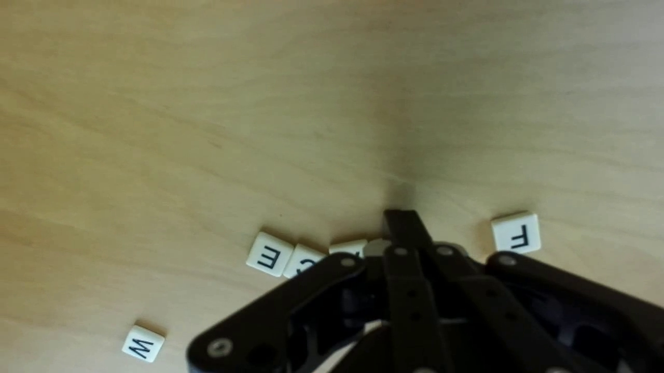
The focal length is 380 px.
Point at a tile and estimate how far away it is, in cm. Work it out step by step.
Location: (271, 252)
Opposite edges: (251, 247), (287, 262)
Apparent size = sqrt((287 - 251)**2 + (262 - 247)**2) = 39 px
Physical size ~ 1.8 cm
Distance = focal length * physical size / apparent size = 380 * 1.8 / 39 = 17.5 cm
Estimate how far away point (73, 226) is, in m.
0.18
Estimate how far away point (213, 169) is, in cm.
16.8
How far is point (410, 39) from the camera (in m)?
0.14
